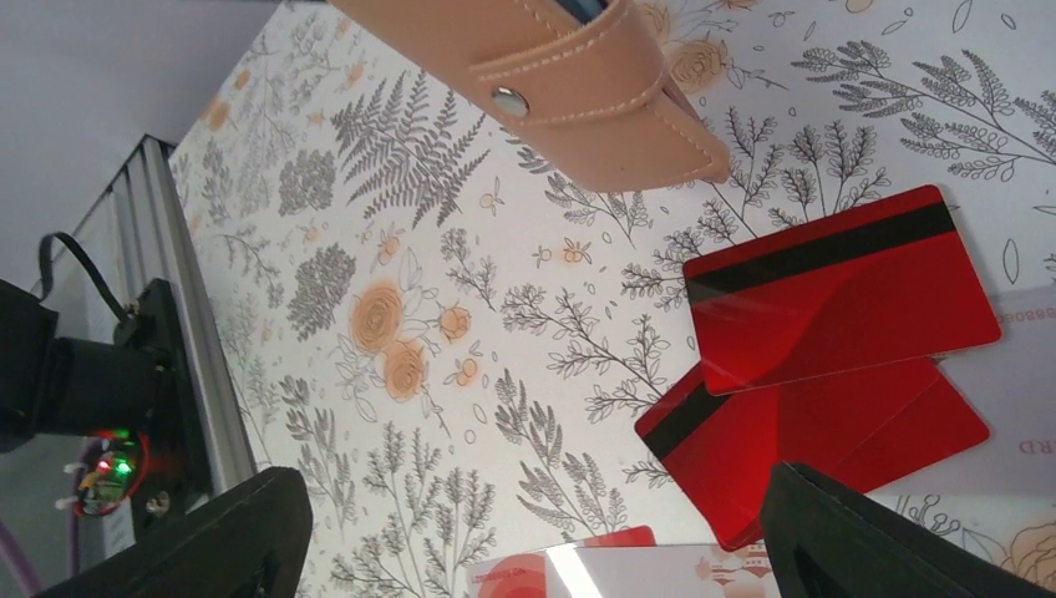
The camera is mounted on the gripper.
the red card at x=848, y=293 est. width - 2 inches
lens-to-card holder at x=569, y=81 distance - 5 inches
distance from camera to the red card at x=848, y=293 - 7 inches
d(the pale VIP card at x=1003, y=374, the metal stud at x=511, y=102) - 6 inches
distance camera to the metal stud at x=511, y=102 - 5 inches
